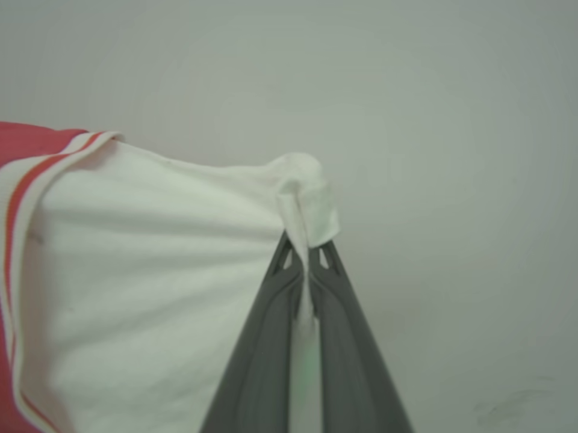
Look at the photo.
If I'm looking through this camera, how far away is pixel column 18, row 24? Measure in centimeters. 20 centimeters
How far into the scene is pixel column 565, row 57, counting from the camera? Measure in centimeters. 21 centimeters
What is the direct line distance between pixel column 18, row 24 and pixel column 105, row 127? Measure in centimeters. 9 centimeters
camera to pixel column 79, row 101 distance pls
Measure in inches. 9 inches
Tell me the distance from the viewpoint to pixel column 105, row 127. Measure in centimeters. 23 centimeters
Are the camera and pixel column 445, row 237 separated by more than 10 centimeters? Yes
